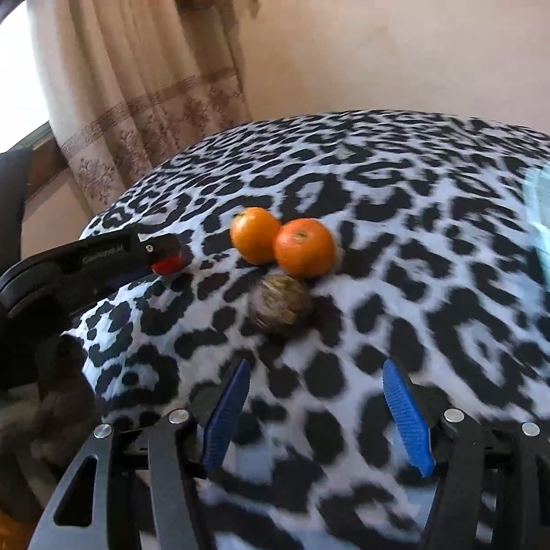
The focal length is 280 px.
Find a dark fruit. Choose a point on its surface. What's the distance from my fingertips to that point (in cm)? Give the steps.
Where the fingertips would meet: pixel (316, 369), depth ~ 12.9 cm
Dark fruit: pixel (280, 304), depth ~ 15.0 cm
Ahead = object depth - fingertip depth = 15.0 - 12.9 = 2.1 cm
Right of the fingertips ~ -1.9 cm
Down from the fingertips ~ -3.1 cm
Distance = sqrt(ahead**2 + right**2 + down**2) = sqrt(2.1**2 + (-1.9)**2 + (-3.1)**2) = 4.2 cm
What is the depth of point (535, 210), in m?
0.115
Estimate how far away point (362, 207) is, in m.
0.219
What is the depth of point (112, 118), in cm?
43.5
